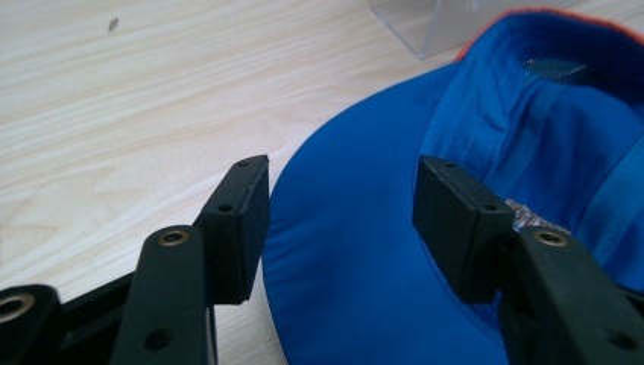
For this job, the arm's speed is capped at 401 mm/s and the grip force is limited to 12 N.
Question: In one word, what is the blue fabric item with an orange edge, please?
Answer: Cap

Question: what depth is the spot at pixel (483,242) at
(Unit: inches)
Answer: ~3.0in

Question: Roughly how far is the spot at pixel (14,251) from the brim at (357,251) in the actual scene, in inches?
Answer: ~6.0in

Question: Give me the depth of the brim at (357,251). (Unit: inches)
Answer: ~5.3in

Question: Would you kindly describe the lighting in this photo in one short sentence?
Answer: The scene is fairly evenly lit, with the table looking bright.

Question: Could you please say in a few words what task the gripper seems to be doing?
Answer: Grasping a blue cap

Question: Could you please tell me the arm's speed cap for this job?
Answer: The arm's speed is capped at 401 mm/s.

